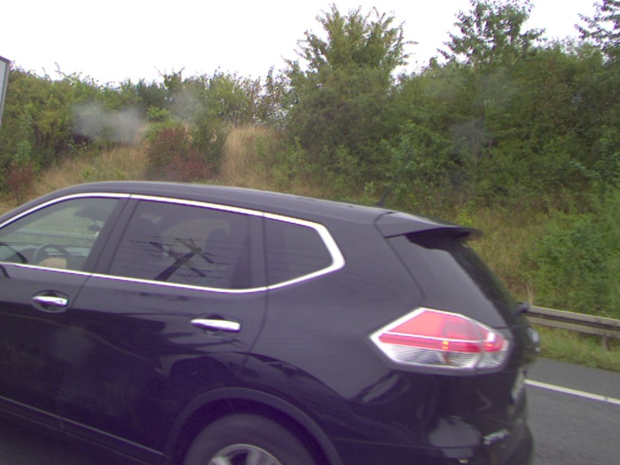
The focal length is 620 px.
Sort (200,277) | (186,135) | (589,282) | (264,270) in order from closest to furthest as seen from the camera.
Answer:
(200,277), (264,270), (589,282), (186,135)

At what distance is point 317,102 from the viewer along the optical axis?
21.7m

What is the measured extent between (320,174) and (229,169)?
3.96 meters

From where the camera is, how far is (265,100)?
103 ft

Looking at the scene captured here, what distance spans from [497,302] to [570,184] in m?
18.6

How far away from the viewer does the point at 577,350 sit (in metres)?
2.71

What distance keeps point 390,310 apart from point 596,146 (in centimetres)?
1953

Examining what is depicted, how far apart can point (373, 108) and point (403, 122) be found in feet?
8.93

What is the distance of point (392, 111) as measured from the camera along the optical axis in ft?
71.1

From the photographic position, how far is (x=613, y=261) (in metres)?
13.2

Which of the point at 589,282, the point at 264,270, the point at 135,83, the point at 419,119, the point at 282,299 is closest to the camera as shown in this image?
the point at 282,299

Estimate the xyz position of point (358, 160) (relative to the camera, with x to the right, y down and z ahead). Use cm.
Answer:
(149, -225, 2064)

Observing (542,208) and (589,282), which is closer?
(589,282)

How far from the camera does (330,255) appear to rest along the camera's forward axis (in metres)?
2.70

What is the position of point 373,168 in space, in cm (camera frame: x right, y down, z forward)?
(206, -208, 2152)

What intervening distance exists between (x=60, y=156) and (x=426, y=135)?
53.8ft

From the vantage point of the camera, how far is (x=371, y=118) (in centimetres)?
2357

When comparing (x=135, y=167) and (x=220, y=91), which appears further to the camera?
(x=220, y=91)

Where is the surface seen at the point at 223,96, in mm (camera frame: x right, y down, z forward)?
(-4252, -6385, 30033)

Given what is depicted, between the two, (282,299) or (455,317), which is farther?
(282,299)

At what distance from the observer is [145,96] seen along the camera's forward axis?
31.9 meters

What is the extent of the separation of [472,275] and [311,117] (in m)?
19.4

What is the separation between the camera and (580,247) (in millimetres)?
15425
